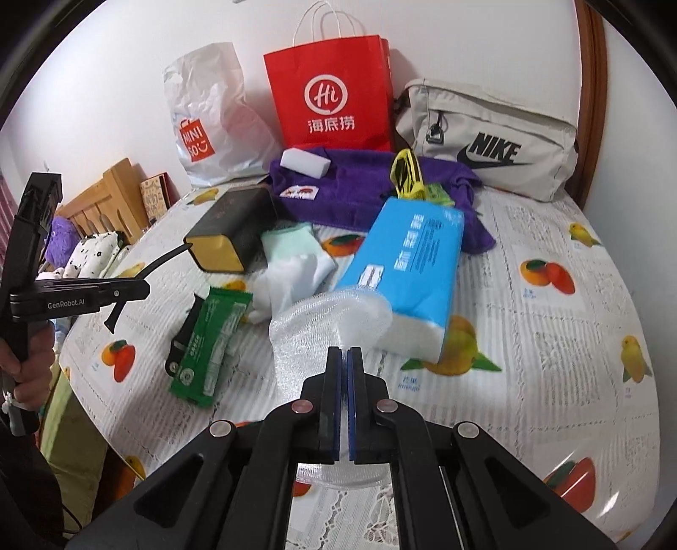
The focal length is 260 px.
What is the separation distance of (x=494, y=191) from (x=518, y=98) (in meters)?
0.211

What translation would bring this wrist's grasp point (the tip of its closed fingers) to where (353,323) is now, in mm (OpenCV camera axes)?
(4, -17, 10)

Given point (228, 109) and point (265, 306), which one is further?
point (228, 109)

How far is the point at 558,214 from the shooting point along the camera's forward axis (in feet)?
1.091

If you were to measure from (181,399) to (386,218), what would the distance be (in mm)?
268

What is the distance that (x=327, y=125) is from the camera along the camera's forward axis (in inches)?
17.54

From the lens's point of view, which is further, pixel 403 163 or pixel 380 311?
pixel 403 163

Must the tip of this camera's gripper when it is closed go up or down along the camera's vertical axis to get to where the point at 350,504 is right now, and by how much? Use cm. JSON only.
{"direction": "down", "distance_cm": 11.2}

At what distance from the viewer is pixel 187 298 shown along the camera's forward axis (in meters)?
0.289

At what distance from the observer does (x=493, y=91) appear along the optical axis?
1.059 ft

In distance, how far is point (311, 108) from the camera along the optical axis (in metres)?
0.421

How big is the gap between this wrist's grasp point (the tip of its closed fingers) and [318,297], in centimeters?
4.0

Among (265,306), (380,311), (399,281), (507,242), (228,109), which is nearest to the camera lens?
(380,311)

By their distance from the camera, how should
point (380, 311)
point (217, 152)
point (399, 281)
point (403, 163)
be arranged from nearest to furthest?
point (380, 311)
point (399, 281)
point (403, 163)
point (217, 152)

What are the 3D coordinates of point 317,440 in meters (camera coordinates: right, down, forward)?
(-0.008, 0.046, 0.068)

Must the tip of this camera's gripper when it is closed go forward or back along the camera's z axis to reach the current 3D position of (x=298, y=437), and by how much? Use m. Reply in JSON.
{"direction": "back", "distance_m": 0.060}

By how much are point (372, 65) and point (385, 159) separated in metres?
0.190

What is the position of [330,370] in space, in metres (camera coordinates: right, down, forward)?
(-0.005, 0.033, 0.100)

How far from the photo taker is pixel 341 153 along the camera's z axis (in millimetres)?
467

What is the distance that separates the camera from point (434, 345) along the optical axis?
183 millimetres

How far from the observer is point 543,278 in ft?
0.799

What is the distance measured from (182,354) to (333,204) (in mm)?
250

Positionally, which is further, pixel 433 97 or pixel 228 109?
pixel 228 109

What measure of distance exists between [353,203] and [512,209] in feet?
0.862

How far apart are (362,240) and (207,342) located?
0.706ft

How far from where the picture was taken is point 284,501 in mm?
44

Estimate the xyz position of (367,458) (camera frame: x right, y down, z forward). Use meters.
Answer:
(0.007, 0.050, 0.064)
